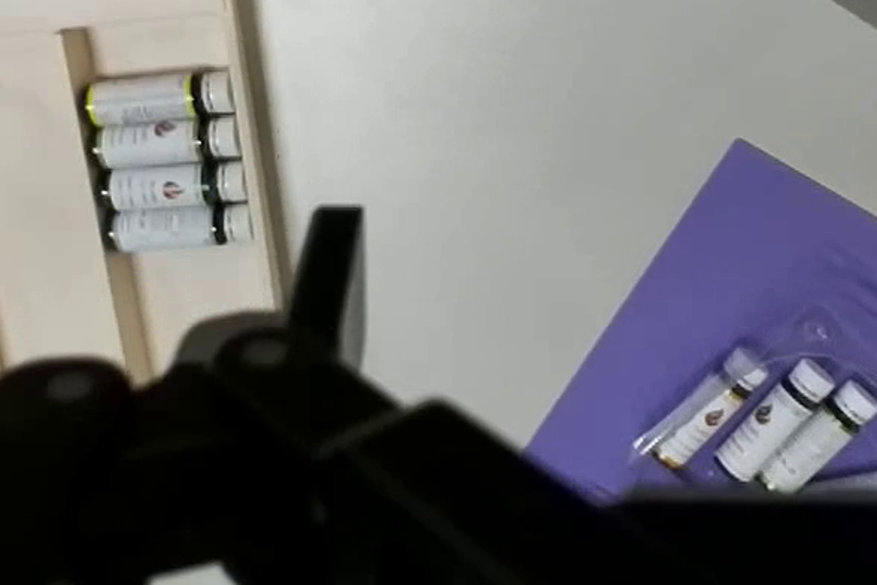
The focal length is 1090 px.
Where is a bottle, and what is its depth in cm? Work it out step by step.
Pixel: (191, 96)
Endpoints: (84, 105), (231, 92)
Span in the image = √((231 − 84)² + (105 − 92)²) = 148 px
True span ≈ 7.8 cm
Distance from the camera = focal length × true span ÷ span in the image = 1090 × 7.8 ÷ 148 = 57.4 cm
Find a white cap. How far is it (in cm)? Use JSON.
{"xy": [853, 397], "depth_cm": 59.8}
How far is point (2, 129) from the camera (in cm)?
60.4
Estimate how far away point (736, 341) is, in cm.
62.0
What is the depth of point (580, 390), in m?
0.64
